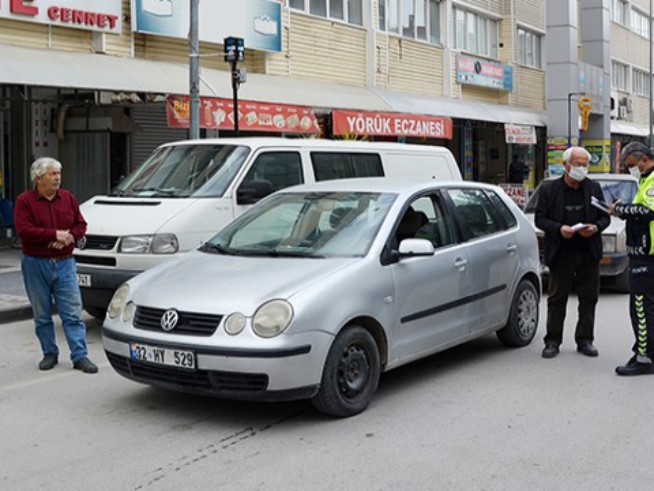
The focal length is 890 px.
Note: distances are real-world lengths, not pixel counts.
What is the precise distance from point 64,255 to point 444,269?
3.01m

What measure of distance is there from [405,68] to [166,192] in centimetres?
1822

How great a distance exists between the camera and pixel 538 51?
3707 centimetres

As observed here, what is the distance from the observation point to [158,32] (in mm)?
16894

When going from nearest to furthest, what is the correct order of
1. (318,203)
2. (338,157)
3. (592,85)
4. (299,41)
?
(318,203), (338,157), (299,41), (592,85)

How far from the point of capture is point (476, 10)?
31285 mm

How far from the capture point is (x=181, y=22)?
17420mm

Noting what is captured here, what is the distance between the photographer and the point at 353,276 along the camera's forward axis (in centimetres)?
573

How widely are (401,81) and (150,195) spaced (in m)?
18.0

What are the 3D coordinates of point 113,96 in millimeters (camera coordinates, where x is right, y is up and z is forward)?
(-3835, 2683, 15866)

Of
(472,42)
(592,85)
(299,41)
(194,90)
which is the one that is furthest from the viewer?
(592,85)

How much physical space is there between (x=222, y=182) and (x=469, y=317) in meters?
3.32

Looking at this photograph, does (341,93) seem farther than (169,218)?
Yes

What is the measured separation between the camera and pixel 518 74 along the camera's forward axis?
34.6 metres

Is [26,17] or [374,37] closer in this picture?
[26,17]

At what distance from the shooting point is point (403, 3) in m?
26.6

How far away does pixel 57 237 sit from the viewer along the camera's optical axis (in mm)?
6818

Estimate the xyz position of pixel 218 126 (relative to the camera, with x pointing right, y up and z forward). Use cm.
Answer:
(-199, 219, 1623)

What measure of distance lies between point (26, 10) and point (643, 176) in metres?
11.0

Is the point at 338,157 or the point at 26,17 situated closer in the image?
the point at 338,157

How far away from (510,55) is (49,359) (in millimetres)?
28975

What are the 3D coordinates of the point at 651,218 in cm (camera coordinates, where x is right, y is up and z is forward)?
(249, 20, 688)

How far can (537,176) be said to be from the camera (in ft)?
131
